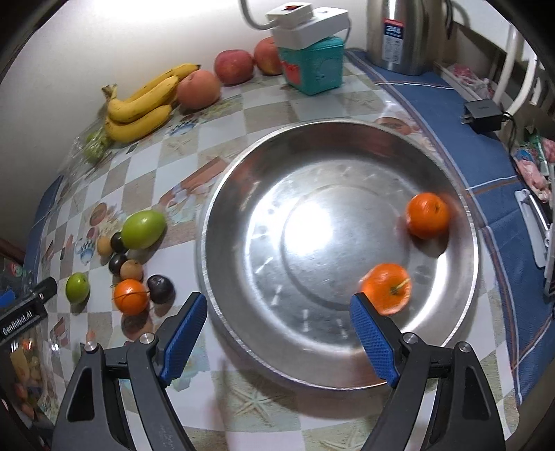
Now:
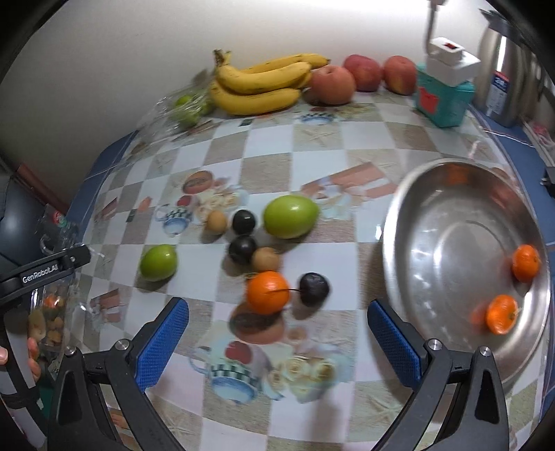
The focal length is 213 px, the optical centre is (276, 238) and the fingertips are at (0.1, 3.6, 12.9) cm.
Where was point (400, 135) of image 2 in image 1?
[255, 119]
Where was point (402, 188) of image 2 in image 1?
[225, 175]
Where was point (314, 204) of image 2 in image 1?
[163, 213]
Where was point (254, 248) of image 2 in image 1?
[122, 262]
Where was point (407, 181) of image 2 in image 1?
[233, 166]
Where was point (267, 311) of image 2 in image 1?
[130, 312]
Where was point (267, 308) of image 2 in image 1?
[127, 310]
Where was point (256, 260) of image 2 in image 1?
[121, 272]
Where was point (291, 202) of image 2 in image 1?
[141, 216]
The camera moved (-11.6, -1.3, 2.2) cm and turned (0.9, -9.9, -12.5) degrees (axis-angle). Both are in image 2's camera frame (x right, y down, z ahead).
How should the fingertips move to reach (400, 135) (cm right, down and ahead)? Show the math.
Same point in image 1: (255, 119)
Lens distortion: too large to triangulate
Depth by eye: about 22.7 cm
Right of the camera: about 16.7 cm
Down from the camera: about -13.9 cm
From the fingertips = (right, down, depth) - fingertips = (16.7, -13.9, 22.7) - (0.1, 3.6, 12.9) = (16.6, -17.5, 9.8) cm
Would closing now pinch that exact spot? no
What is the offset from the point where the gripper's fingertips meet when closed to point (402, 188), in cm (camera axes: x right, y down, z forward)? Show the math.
Same point in image 1: (225, 175)
Lens distortion: too large to triangulate
Depth by eye: about 16.2 cm
Right of the camera: about 11.2 cm
Down from the camera: about -4.5 cm
From the fingertips = (right, down, depth) - fingertips = (11.2, -4.5, 16.2) - (0.1, 3.6, 12.9) = (11.1, -8.1, 3.3) cm
Would closing now pinch that exact spot? no
